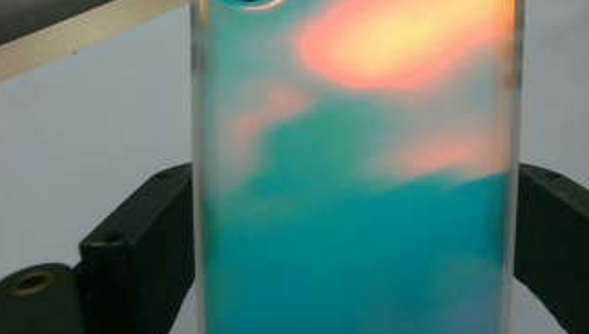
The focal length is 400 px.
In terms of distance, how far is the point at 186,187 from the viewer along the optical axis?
0.086 m

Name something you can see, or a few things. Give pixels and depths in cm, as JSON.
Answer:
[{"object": "case", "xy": [356, 167], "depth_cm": 7.7}]

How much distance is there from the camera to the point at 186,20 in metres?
0.339

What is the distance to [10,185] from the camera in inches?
9.63

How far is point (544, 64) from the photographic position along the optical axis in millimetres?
261

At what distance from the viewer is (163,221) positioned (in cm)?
7.8

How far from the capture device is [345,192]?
0.078 m

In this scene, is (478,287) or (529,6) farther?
(529,6)

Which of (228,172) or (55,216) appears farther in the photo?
(55,216)

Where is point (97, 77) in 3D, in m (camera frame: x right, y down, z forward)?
(-0.146, -0.067, 0.300)

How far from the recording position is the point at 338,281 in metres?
0.080

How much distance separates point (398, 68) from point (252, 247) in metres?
0.045

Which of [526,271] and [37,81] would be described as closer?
[526,271]

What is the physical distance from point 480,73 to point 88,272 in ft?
0.259

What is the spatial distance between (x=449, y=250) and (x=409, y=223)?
0.010 meters

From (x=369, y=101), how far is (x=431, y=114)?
12 mm

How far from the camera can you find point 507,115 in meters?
0.074

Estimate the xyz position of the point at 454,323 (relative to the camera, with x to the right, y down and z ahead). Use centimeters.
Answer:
(3.3, 3.2, 8.0)
